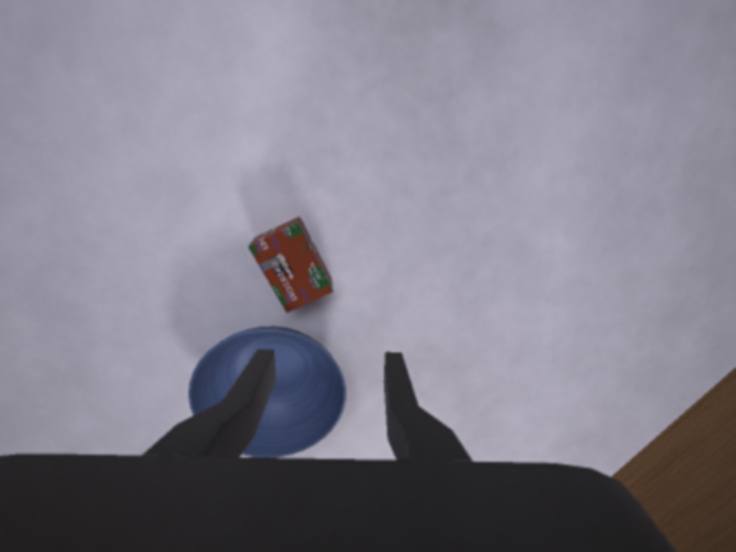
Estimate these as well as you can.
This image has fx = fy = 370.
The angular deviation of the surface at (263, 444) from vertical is 20°.
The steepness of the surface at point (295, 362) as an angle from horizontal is 1°.
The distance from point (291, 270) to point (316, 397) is 17.9 centimetres.
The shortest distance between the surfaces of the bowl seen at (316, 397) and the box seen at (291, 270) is 1.6 centimetres.
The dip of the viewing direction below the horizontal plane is 69°.
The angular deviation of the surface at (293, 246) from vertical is 90°.
